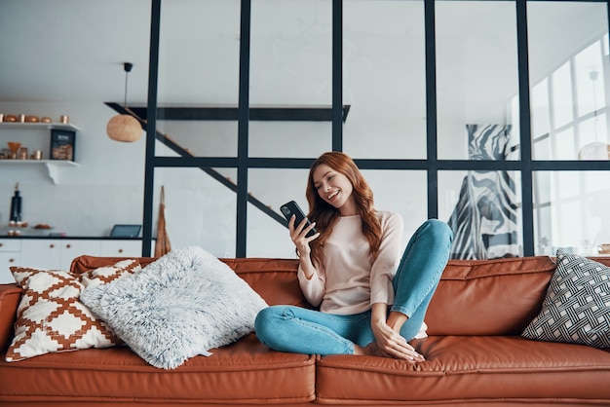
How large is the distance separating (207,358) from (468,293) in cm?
107

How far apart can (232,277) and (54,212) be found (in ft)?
15.8

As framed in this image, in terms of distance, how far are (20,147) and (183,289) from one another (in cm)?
520

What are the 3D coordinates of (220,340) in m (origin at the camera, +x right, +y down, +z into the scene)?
(-0.28, 0.46, 1.71)

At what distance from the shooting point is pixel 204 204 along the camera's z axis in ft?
9.12

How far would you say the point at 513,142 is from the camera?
2783 millimetres

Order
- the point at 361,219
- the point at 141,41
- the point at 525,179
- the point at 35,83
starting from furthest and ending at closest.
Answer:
1. the point at 35,83
2. the point at 141,41
3. the point at 525,179
4. the point at 361,219

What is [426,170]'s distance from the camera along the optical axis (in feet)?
9.04

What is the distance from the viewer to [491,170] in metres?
2.77

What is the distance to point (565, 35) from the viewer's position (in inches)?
112

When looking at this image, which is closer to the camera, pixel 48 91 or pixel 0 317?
pixel 0 317

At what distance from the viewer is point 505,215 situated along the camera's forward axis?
109 inches

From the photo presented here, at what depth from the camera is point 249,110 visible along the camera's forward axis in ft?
9.21

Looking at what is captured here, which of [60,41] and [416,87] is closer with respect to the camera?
[416,87]

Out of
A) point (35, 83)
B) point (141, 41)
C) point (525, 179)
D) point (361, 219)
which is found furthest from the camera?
point (35, 83)

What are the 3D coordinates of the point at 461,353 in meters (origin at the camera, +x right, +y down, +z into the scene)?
(0.49, 0.47, 1.59)

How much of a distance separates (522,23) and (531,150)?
0.70m

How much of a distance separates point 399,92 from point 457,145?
43 cm

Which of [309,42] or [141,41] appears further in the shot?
[141,41]

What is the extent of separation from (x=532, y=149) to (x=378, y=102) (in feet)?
2.88

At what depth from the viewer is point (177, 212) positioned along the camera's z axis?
279 centimetres

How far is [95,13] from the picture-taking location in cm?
377

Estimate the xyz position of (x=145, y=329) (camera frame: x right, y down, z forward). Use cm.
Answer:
(-50, 39, 159)
